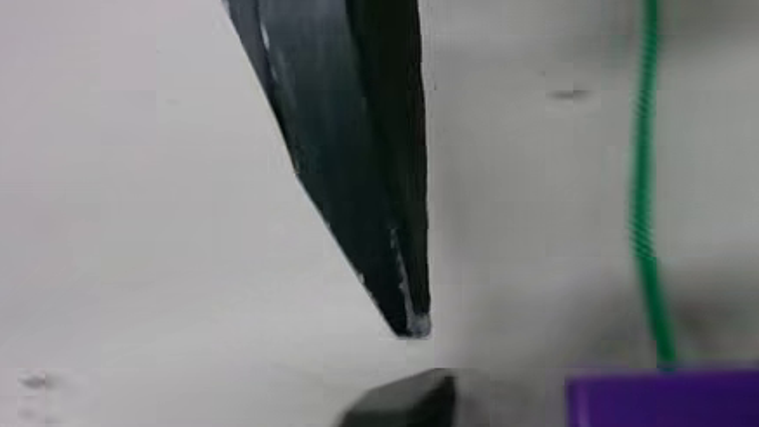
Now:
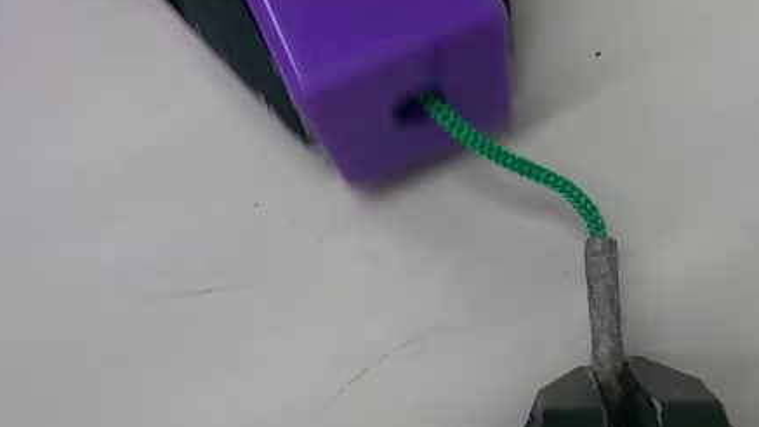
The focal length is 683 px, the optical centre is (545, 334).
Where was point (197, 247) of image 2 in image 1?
[371, 372]
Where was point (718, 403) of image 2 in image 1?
on the gripper
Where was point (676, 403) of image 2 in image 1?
on the gripper
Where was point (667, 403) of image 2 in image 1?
on the gripper
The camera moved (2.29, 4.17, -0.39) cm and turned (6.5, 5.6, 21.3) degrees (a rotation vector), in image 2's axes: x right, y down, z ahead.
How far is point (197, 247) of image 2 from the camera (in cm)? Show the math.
Match in image 1: (371, 372)
Lens distortion: small
Corrected for the turn = (371, 372) rotated by (-6.5, -5.6, -21.3) degrees = (337, 528)
Disparity in y = 528 − 247 = 281 px
Pixels from centre = 528 − 334 = 194 px
Depth = (focal length × move down − pixels from centre × move ahead) / disparity = (683 × 4.17 − 194 × (-0.39)) / 281 = (2848.11 − (-75.66)) / 281 = 2923.77 / 281 = 10.4 cm
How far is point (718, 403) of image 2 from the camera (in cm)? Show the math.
Match in image 1: it moves with the camera, so can't triangulate
Estimated depth ≈ 8.2 cm
